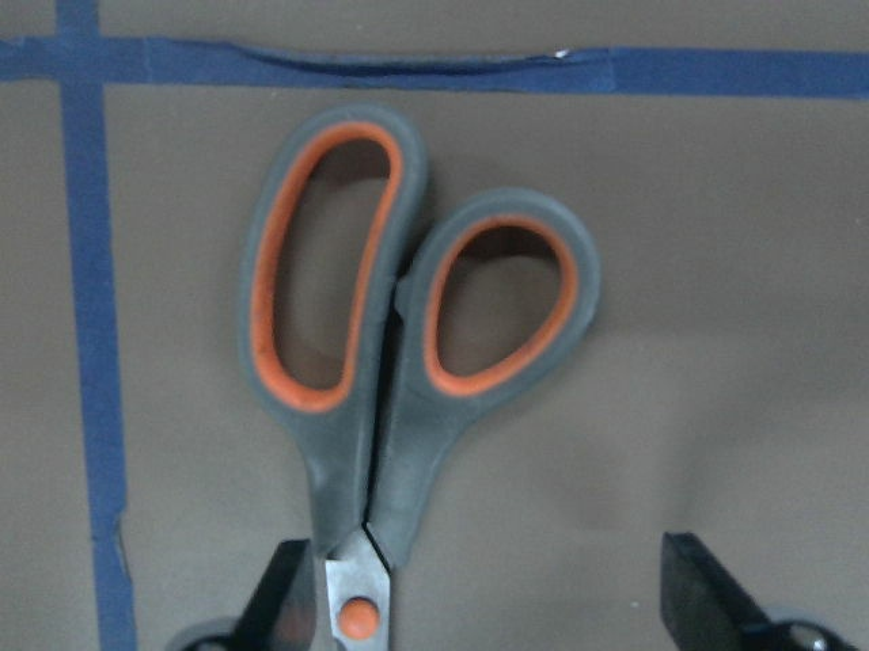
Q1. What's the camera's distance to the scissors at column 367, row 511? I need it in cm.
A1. 15.5 centimetres

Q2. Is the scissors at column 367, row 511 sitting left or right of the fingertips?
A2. left

